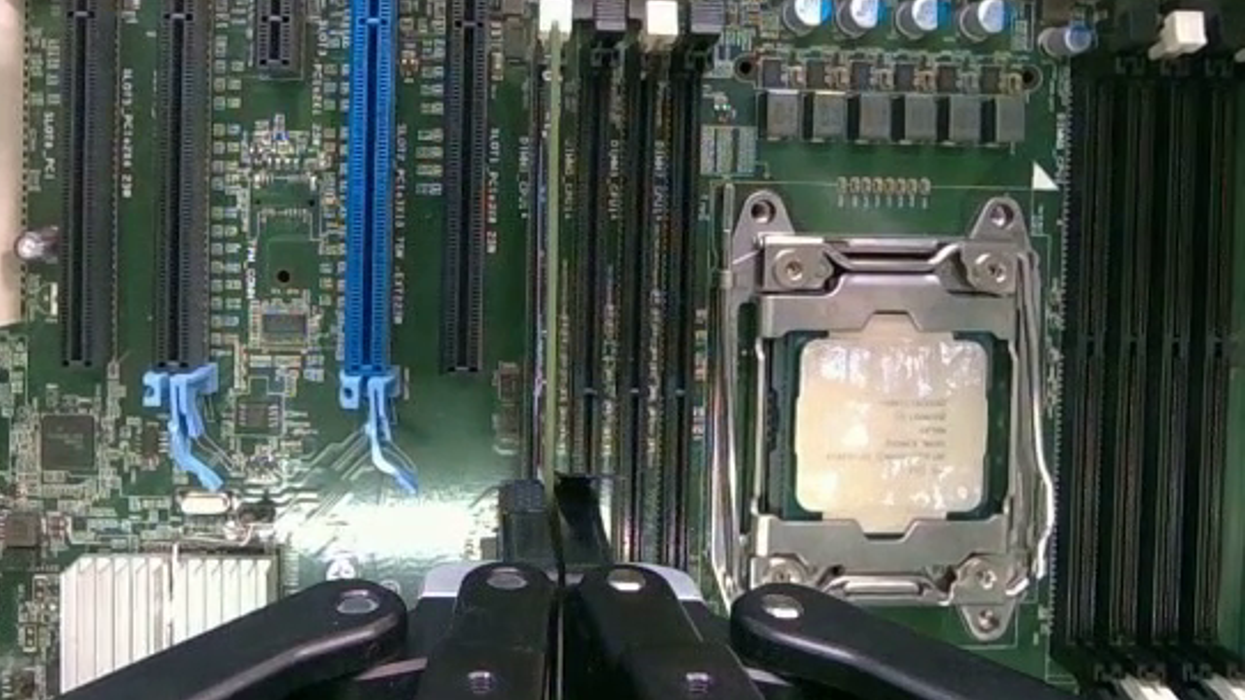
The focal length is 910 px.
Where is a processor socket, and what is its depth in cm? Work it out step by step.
Position in the image: (894, 434)
Edge pixels: (875, 600), (890, 237)
Size in pixels = sqrt((890 - 875)**2 + (600 - 237)**2) = 363 px
True size ~ 8.2 cm
Depth = focal length * true size / size in pixels = 910 * 8.2 / 363 = 20.6 cm
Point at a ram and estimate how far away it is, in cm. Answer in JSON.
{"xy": [547, 258], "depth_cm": 20.2}
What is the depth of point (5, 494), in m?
0.200
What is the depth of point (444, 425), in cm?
20.4
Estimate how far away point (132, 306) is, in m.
0.201
